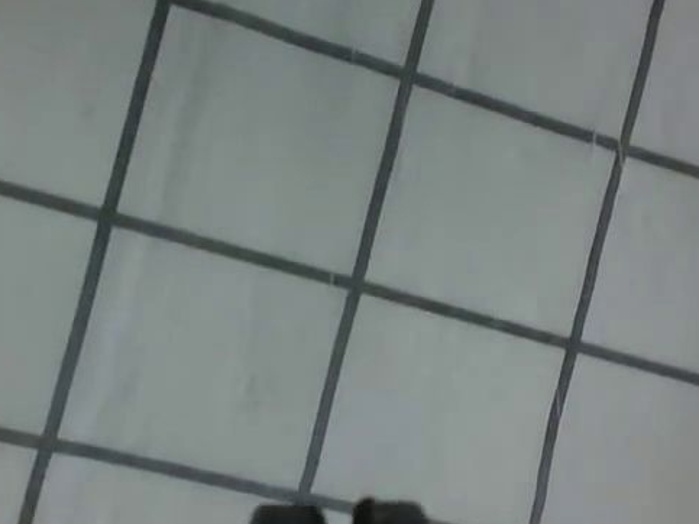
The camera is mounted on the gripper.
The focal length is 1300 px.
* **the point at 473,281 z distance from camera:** 10 inches
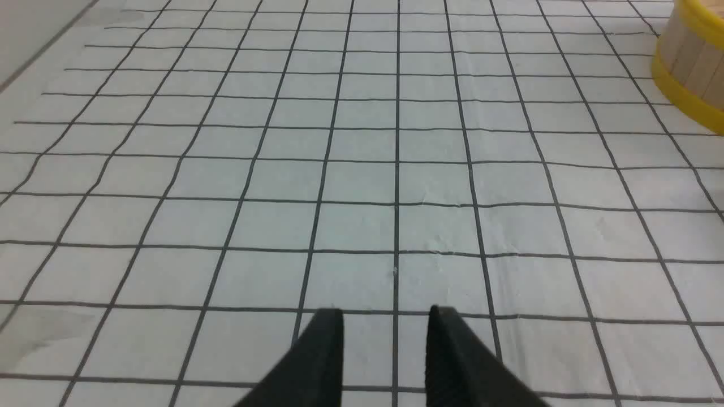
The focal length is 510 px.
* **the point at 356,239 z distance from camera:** 12 inches
